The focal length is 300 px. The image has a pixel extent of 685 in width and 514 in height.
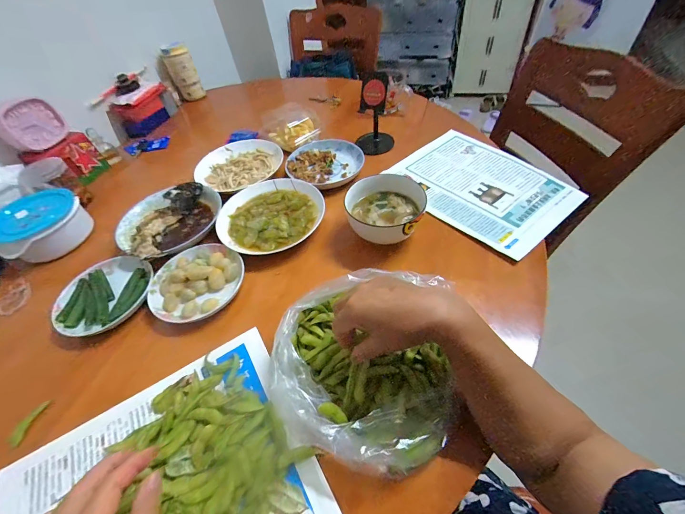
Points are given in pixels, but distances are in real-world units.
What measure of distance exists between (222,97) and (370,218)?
3.051ft

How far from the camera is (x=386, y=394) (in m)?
0.344

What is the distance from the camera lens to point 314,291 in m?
0.412

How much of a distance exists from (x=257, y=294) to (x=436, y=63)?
8.126 feet

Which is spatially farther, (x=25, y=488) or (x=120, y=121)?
(x=120, y=121)

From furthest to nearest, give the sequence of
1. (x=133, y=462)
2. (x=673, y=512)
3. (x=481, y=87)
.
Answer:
(x=481, y=87), (x=133, y=462), (x=673, y=512)

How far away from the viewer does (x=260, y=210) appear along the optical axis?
59.8 cm

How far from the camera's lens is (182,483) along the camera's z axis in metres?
0.318

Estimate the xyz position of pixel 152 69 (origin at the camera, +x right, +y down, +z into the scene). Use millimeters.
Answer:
(-626, -615, 981)

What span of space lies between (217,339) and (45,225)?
17.04 inches

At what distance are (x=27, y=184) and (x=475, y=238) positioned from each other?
956mm

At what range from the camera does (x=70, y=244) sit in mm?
631

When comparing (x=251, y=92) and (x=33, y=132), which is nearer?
(x=33, y=132)

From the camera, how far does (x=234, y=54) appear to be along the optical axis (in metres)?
1.313

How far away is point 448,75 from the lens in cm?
228.4

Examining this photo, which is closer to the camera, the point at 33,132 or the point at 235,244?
the point at 235,244

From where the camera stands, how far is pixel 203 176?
703 mm

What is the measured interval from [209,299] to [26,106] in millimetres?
668

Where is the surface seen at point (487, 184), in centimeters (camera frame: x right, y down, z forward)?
(29.8, -15.0, 61.5)

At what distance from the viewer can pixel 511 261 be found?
478mm

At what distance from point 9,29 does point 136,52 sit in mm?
277

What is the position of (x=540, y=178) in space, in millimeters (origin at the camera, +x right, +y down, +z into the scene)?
(407, -161, 613)

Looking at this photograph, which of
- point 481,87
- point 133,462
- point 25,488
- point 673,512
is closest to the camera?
point 673,512
